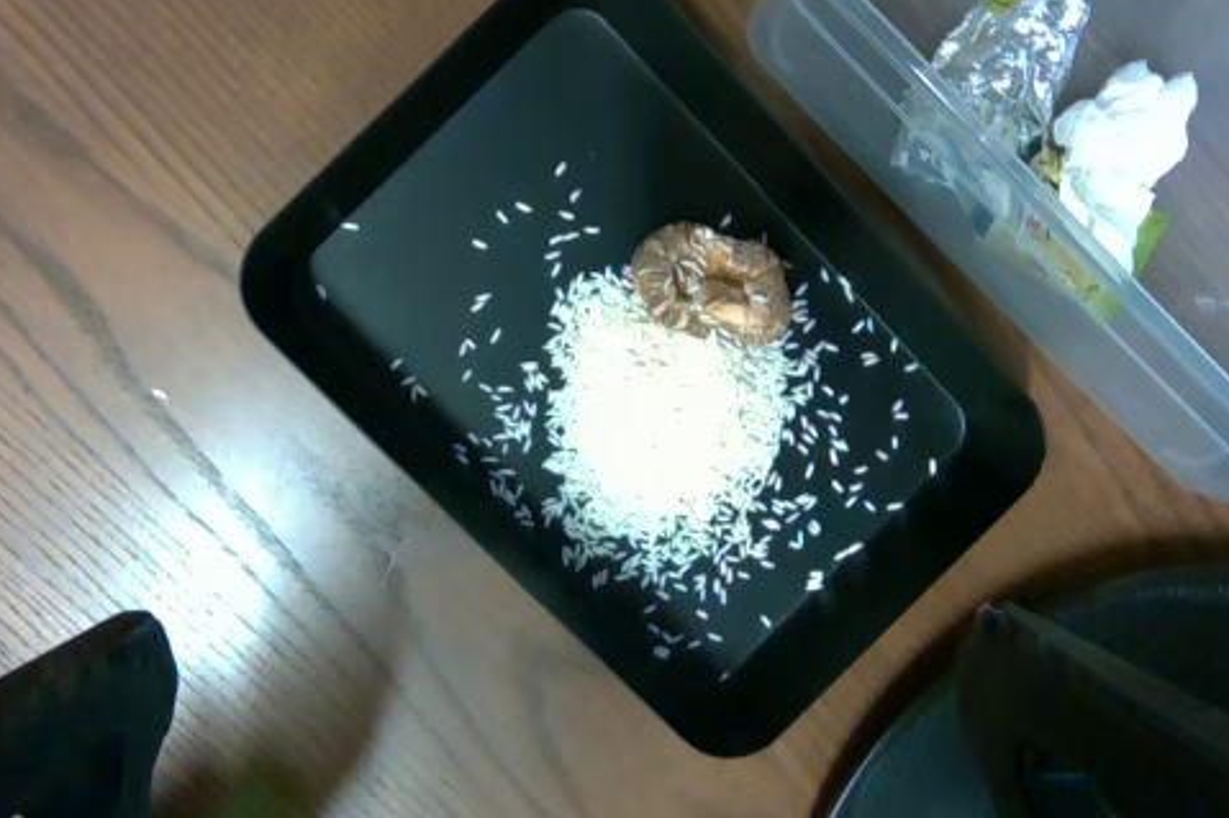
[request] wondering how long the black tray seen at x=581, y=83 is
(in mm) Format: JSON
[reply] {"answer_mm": 280}
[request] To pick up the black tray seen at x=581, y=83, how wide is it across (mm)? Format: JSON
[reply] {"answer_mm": 197}
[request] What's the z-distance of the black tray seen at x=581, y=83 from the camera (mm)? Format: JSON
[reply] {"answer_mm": 331}
